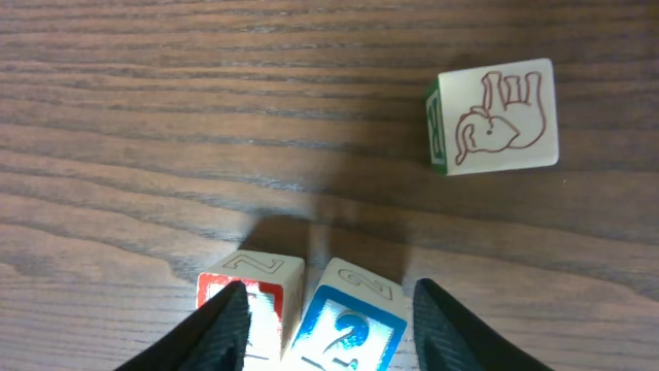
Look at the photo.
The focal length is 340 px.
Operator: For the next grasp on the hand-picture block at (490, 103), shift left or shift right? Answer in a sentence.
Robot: Compared with the jaws, the hand-picture block at (490, 103) is off to the right.
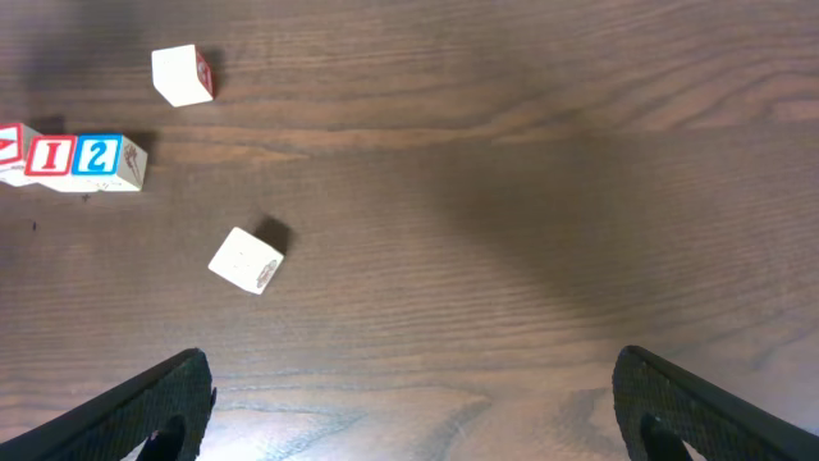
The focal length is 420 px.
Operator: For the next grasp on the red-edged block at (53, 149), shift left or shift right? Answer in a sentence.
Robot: Compared with the jaws, the red-edged block at (53, 149) is off to the left.
